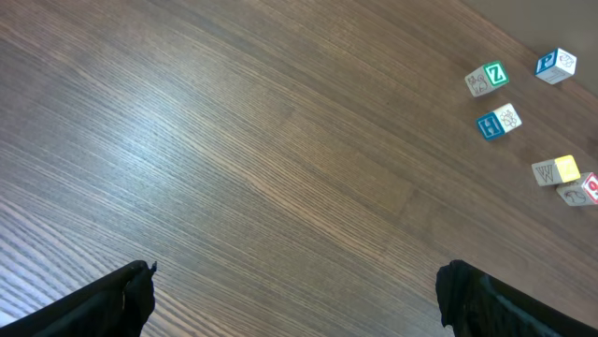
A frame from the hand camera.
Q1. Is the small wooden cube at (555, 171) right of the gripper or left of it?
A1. right

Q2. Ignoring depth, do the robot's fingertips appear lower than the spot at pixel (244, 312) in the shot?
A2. no

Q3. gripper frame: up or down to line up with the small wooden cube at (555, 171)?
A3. down

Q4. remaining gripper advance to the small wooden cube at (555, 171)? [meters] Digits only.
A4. 0.258

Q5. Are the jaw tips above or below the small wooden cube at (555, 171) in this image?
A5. below

